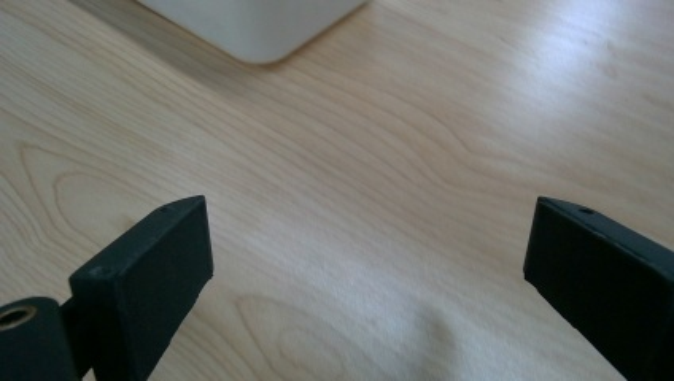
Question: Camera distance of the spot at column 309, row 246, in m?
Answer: 0.138m.

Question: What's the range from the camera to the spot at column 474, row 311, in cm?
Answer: 12.7cm.

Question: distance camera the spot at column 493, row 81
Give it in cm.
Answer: 20.3cm.

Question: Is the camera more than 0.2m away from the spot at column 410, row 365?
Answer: No.

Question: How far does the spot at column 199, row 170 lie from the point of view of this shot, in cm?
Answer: 15.5cm.

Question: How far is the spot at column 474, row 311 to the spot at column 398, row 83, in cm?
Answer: 12.8cm.

